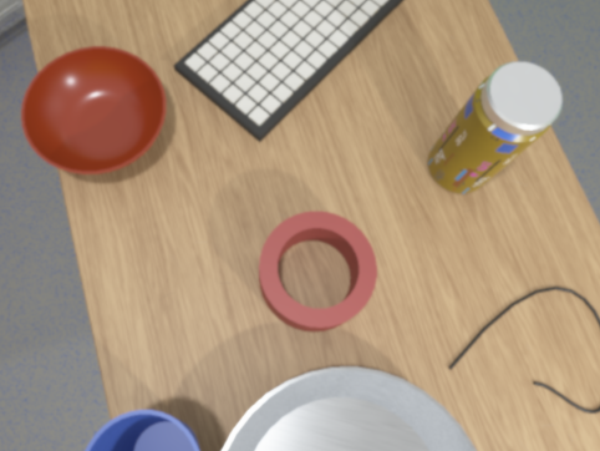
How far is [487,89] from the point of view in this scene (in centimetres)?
42.8

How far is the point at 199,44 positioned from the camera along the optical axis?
22.59 inches

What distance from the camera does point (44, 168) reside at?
4.629 ft

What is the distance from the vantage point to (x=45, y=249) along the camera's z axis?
1348 millimetres

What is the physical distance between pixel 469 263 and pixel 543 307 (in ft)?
0.275

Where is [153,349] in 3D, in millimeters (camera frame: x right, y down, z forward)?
(-141, 119, 491)

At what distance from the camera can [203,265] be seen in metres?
0.518

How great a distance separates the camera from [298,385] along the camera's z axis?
0.456 m

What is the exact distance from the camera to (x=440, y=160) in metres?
0.530

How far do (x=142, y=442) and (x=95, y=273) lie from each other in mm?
168

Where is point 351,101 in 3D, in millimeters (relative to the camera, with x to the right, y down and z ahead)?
(58, -140, 584)

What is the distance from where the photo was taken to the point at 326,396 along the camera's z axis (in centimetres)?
48.5

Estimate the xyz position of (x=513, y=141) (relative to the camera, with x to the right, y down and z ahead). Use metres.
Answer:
(0.177, -0.070, 0.436)

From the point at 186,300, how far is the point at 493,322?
0.307m

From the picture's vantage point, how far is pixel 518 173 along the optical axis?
575 millimetres
